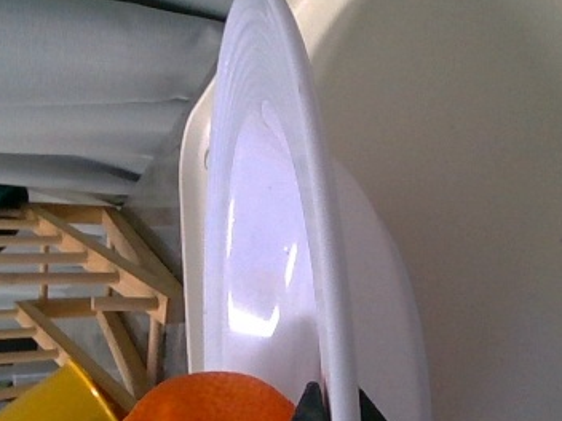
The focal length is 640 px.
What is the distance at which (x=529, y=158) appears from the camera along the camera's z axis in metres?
0.136

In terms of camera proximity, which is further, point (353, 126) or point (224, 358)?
point (224, 358)

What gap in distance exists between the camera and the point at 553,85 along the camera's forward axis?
132mm

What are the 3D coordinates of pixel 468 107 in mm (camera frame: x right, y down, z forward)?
(44, -24, 154)

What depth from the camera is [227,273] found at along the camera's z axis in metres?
0.241

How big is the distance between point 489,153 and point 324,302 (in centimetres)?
8.2

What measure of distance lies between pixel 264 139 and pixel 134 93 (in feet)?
0.670

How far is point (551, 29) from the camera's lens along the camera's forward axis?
13.2 centimetres

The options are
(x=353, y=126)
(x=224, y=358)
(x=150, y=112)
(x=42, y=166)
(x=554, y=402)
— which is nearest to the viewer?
(x=554, y=402)

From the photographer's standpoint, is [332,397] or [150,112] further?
[150,112]

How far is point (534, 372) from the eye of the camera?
5.20 inches

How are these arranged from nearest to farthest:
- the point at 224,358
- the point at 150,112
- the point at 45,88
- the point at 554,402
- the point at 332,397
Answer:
the point at 332,397 < the point at 554,402 < the point at 224,358 < the point at 45,88 < the point at 150,112

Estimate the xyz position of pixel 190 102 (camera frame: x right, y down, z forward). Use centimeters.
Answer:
(-5.6, -6.6, 39.9)

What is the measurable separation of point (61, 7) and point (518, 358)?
0.895 feet

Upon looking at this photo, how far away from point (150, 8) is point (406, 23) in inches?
7.60

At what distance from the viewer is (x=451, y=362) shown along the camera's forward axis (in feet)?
0.507

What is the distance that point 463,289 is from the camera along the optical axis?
0.152 m

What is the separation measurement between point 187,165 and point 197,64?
57 millimetres

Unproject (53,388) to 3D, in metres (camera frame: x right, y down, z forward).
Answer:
(-0.157, 0.123, 0.426)

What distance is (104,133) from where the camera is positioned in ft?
1.447

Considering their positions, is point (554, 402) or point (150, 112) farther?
point (150, 112)

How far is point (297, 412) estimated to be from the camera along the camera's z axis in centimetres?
8.8
